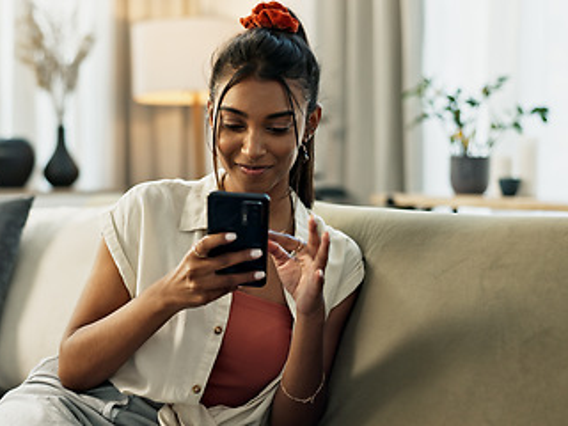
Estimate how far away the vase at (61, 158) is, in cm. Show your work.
Edges: (64, 126), (46, 180)
Physical span ≈ 24.6 cm
Apparent span = √((64 - 46)² + (180 - 126)²) = 57 px
Focal length ≈ 870 px
Depth = focal length · physical span / apparent span = 870 · 24.6 / 57 = 375.5 cm
